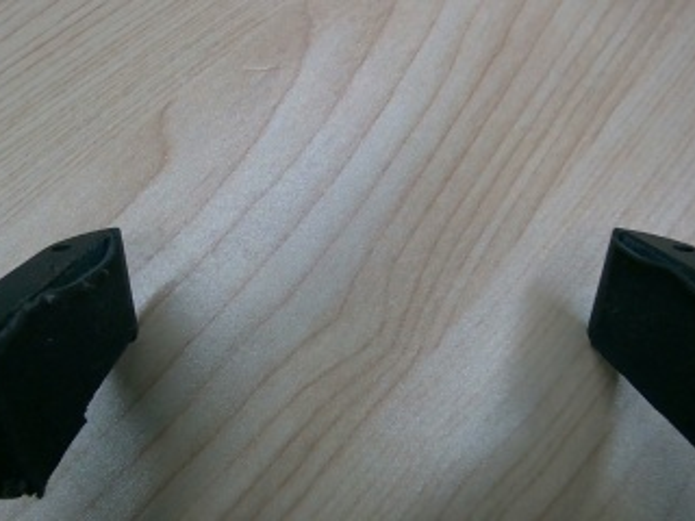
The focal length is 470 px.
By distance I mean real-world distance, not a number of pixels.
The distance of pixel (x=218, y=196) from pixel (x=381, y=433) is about 6 cm.
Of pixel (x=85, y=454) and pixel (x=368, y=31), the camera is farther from pixel (x=368, y=31).
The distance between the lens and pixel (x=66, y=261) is 7 cm.
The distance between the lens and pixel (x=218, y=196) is 11 cm.
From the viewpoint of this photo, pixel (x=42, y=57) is 12 cm away.
